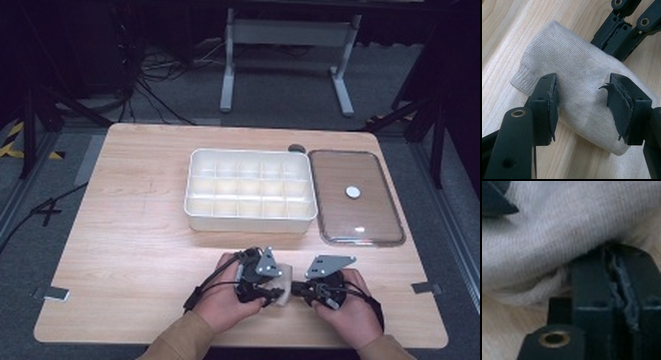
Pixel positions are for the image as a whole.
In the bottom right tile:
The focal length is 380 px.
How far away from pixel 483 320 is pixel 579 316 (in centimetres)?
5.4

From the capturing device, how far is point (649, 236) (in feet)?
0.316

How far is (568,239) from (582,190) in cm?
1.3

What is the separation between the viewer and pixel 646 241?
9.7 centimetres

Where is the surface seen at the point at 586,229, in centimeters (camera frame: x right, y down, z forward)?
(0.3, -0.9, 8.1)

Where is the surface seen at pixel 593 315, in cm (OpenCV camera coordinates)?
(0.4, 0.8, 6.7)

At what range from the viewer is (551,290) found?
0.300ft

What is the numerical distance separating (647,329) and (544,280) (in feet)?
0.103

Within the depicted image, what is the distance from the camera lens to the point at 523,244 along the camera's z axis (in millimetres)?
84

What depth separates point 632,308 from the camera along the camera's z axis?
0.072m

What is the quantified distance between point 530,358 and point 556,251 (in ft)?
0.097

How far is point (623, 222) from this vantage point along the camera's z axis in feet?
0.270

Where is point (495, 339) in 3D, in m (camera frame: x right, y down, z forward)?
(-0.022, 0.020, 0.112)

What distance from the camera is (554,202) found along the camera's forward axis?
3.41 inches

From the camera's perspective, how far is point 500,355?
110 mm

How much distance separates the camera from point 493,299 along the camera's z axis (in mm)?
115
